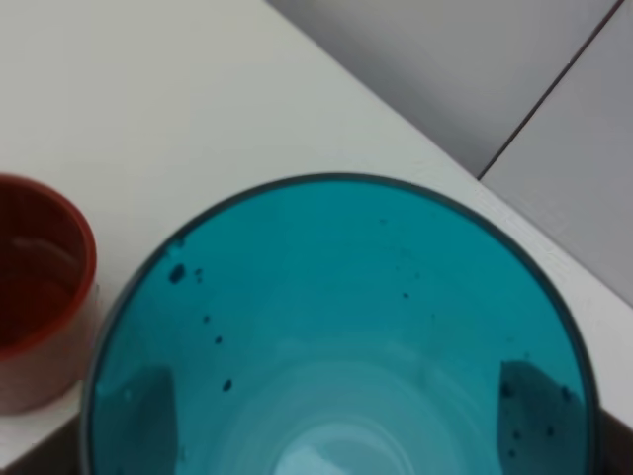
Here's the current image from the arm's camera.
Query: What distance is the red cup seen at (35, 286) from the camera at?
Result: 30.2 cm
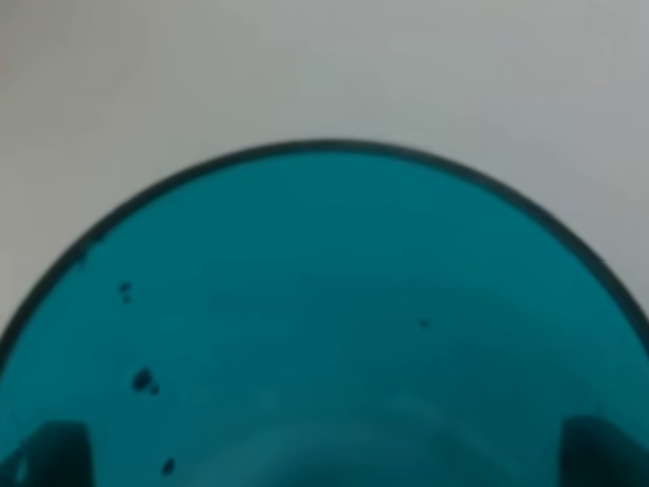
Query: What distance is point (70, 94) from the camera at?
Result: 20.8 cm
